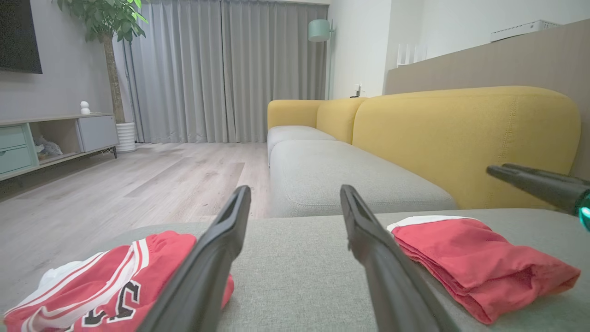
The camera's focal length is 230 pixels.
Question: Depth of point (295,307) from the viewer?
Answer: Roughly 0.25 meters.

Question: Find the distance between point (403,44) and the camera.
Answer: Roughly 1.74 meters.

Question: what is distance of point (470,164) to the camera
Answer: Roughly 0.70 meters.

Question: From this vantage point, how far off is point (346,169)?
Answer: Roughly 0.86 meters.

